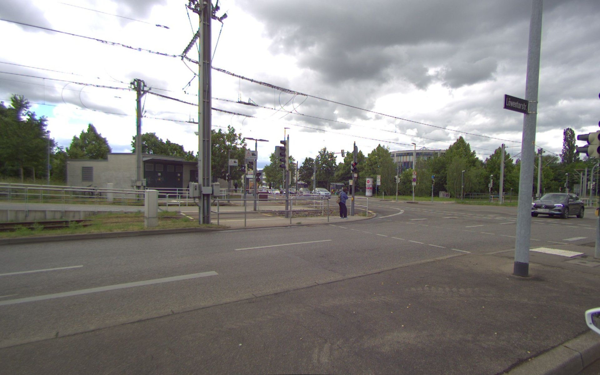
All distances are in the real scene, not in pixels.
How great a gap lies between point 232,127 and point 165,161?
770cm

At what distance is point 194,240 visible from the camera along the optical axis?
318 inches

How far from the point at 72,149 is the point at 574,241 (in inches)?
1622

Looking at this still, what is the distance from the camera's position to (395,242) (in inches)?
334

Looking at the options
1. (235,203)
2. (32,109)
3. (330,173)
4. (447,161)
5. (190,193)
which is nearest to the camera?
(190,193)

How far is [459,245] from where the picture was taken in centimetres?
812

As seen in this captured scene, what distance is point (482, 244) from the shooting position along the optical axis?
844 centimetres

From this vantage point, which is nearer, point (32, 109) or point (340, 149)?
point (32, 109)

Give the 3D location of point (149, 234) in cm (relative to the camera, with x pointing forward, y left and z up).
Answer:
(903, 448, -125)

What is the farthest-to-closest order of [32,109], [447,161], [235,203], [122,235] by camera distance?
[447,161]
[32,109]
[235,203]
[122,235]

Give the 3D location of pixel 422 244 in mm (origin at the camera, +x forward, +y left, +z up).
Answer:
(8140, -3188, -1402)

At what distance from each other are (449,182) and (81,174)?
53.9 meters

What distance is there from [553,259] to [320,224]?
705 centimetres

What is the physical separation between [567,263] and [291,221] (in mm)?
8327

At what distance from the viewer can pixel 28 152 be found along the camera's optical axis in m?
24.8

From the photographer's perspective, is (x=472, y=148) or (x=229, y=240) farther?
(x=472, y=148)

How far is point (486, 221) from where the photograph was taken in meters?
14.6

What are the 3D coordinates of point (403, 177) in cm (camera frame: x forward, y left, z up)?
(7007, -2308, 276)

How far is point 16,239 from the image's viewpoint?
298 inches

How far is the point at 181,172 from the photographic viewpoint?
31883mm

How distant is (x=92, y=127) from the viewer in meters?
41.6

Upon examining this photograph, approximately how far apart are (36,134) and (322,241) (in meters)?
28.4
